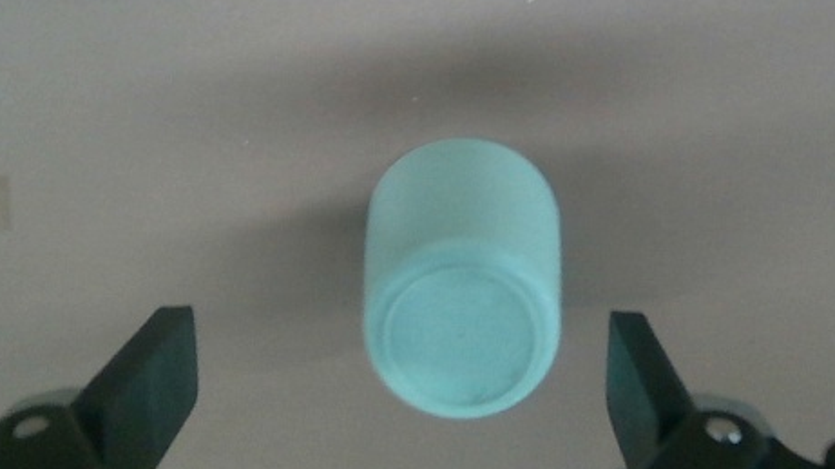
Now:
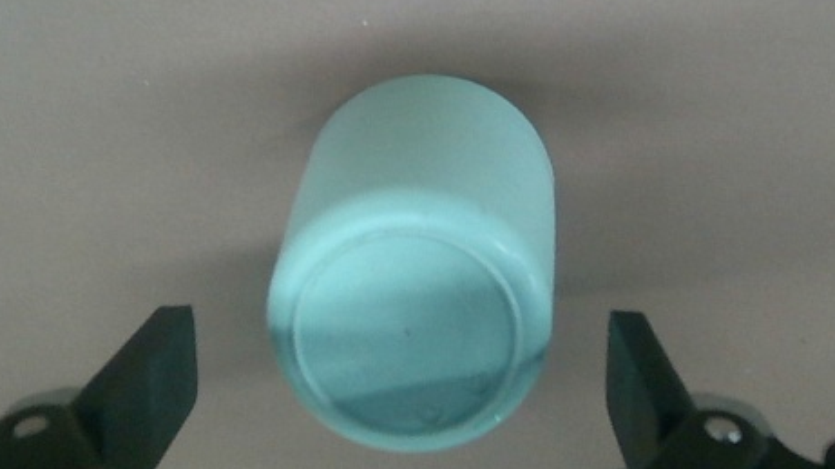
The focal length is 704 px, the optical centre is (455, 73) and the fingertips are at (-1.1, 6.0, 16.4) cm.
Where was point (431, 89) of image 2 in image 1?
[466, 153]
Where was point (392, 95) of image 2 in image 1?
[436, 158]
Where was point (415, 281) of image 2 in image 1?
[464, 303]
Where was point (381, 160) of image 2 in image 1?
[435, 215]
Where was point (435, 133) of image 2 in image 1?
[472, 191]
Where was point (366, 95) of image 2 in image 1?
[414, 154]
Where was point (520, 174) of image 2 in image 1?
[535, 219]
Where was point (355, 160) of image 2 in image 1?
[415, 214]
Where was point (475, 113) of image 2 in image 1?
[499, 172]
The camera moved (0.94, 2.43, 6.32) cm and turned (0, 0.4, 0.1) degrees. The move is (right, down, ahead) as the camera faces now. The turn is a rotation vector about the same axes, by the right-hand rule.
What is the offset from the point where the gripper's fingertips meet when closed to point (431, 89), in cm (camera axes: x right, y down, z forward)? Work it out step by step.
Same point in image 1: (466, 153)
Lens distortion: small
Corrected for the turn = (466, 153) rotated by (0, -0.4, -0.1) degrees = (461, 153)
Shift in y = 153 - 89 = 64 px
Pixels from centre = 153 - 73 = 80 px
Depth = (focal length * move down - pixels from centre * move ahead) / shift = (704 * 2.43 - 80 * 6.32) / 64 = (1710.72 - 505.6) / 64 = 1205.12 / 64 = 18.8 cm
Right of the camera = (x - centre x) * depth / focal length = (431 - 455) * 18.8 / 704 = -0.6 cm
Down from the camera = (y - centre y) * depth / focal length = (89 - 73) * 18.8 / 704 = 0.4 cm
Offset = (right, down, depth) - fingertips = (-0.6, 0.4, 18.8) - (-1.1, 6.0, 16.4) = (0.5, -5.6, 2.4) cm
Between the fingers? no
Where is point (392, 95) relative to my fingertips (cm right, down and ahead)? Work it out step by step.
Same point in image 1: (436, 158)
Lens distortion: small
Corrected for the turn = (436, 158) rotated by (0, -0.4, -0.1) degrees = (431, 158)
Shift in y = 158 - 95 = 63 px
Pixels from centre = 158 - 73 = 85 px
Depth = (focal length * move down - pixels from centre * move ahead) / shift = (704 * 2.43 - 85 * 6.32) / 63 = (1710.72 - 537.2) / 63 = 1173.52 / 63 = 18.6 cm
Right of the camera = (x - centre x) * depth / focal length = (392 - 455) * 18.6 / 704 = -1.7 cm
Down from the camera = (y - centre y) * depth / focal length = (95 - 73) * 18.6 / 704 = 0.6 cm
Offset = (right, down, depth) - fingertips = (-1.7, 0.6, 18.6) - (-1.1, 6.0, 16.4) = (-0.6, -5.4, 2.2) cm
Between the fingers? no
